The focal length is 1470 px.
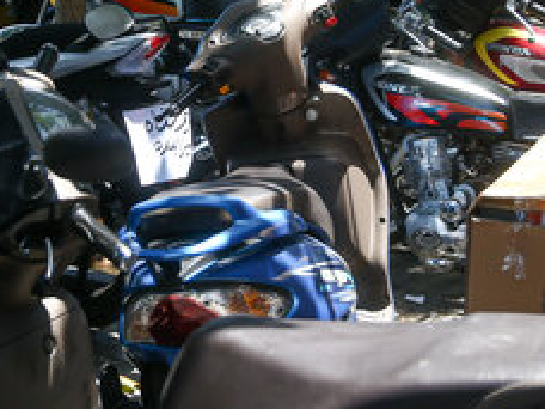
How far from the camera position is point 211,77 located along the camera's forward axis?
4627 mm

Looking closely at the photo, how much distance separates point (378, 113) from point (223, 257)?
2479mm

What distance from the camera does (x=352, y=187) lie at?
4.70 meters

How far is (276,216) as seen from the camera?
11.3 feet

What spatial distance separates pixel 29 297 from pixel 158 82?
1899 mm

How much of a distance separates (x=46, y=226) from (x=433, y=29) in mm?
3583

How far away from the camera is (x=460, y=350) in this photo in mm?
2480

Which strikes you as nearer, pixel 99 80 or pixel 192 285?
pixel 192 285

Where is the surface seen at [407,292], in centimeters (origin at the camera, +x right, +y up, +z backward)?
(55, -36, -616)

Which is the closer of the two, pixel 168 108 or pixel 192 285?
pixel 192 285

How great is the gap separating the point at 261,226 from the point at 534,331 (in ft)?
3.27

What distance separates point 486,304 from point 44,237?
120 centimetres

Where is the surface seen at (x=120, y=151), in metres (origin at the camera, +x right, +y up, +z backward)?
(-0.31, 0.11, -2.97)

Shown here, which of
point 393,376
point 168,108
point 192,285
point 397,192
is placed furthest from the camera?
point 397,192

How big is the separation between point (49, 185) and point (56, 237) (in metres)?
0.16

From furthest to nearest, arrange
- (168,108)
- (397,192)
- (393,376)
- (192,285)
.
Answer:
(397,192)
(168,108)
(192,285)
(393,376)

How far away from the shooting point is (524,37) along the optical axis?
6478 millimetres

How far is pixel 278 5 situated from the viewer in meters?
4.72

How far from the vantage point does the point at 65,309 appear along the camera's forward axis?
11.2 ft

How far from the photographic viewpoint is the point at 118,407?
13.8 feet

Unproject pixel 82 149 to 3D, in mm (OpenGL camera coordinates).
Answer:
(-377, 109, -2909)

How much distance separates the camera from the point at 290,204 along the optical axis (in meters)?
3.77
